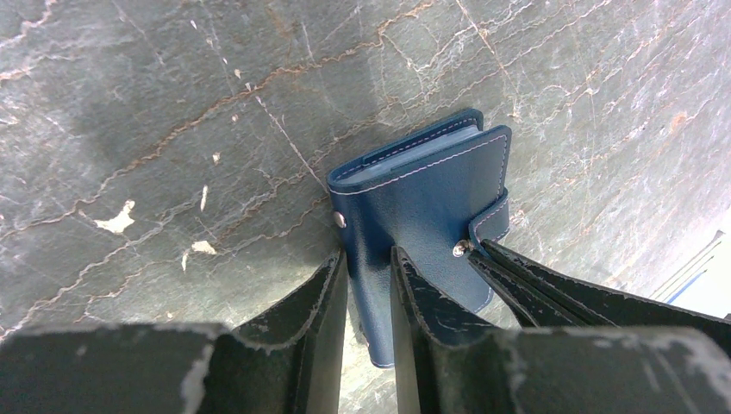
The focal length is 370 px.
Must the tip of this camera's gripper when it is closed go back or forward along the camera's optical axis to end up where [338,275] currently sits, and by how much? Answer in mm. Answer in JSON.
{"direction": "back", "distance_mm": 36}

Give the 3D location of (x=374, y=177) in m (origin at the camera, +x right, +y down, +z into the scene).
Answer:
(0.001, -0.010, 0.126)

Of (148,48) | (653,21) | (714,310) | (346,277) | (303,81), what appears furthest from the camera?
(714,310)

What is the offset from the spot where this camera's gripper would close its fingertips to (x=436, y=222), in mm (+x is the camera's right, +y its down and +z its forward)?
(28, -13, 2)

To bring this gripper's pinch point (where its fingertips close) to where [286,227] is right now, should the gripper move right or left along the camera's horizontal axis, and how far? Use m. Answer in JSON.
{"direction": "left", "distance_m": 0.028}

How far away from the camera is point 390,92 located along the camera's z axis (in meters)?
0.131

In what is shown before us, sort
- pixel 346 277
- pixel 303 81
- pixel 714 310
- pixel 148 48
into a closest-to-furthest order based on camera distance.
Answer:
pixel 148 48 < pixel 303 81 < pixel 346 277 < pixel 714 310

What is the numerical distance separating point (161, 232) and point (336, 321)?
0.058m

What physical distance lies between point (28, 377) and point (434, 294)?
0.078 m

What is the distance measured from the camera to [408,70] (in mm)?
131

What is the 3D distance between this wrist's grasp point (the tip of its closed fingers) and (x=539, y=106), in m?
0.111

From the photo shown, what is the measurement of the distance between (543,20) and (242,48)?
12.6 cm

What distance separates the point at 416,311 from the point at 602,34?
18.0 centimetres

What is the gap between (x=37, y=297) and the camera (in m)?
0.099

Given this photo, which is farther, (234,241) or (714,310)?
(714,310)

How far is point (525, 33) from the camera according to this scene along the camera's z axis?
0.154 m

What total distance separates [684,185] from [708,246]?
0.260 meters

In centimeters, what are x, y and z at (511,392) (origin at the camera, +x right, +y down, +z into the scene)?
(1.2, 1.5, 3.1)

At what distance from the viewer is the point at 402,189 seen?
13.2cm

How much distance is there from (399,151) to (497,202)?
0.057 m

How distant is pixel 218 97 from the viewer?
102 mm

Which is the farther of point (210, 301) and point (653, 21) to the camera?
point (653, 21)

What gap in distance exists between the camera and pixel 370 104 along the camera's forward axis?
0.129 m

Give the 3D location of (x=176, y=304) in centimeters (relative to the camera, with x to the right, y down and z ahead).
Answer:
(-6.4, 3.2, 12.2)

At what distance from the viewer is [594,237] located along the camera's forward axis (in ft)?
0.937

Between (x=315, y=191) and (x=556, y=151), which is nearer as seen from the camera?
(x=315, y=191)

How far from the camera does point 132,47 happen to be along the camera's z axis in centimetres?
8.7
